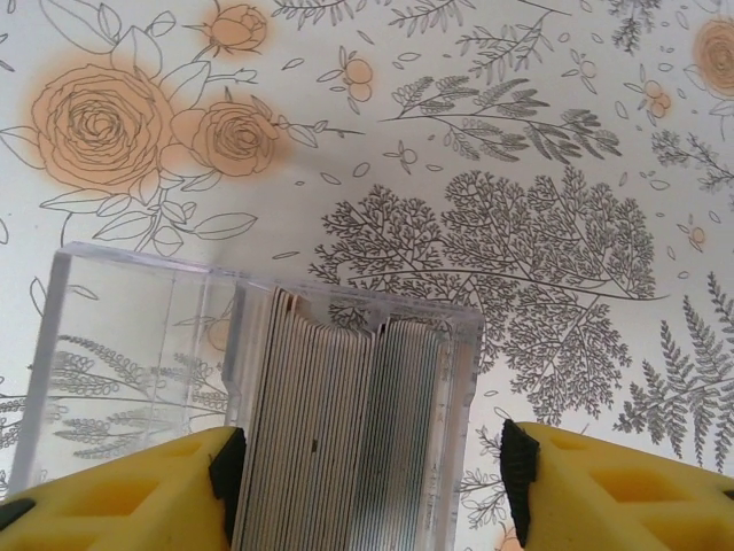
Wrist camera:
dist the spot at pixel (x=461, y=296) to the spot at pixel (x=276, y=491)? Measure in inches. 4.3 inches
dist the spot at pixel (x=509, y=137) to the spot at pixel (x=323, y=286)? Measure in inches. 3.9 inches
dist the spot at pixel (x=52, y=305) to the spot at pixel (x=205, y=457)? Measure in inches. 3.7 inches
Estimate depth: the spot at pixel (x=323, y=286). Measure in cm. 15.9 centimeters
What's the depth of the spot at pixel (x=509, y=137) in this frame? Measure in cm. 18.5 centimeters
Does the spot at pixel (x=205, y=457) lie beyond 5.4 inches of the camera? no
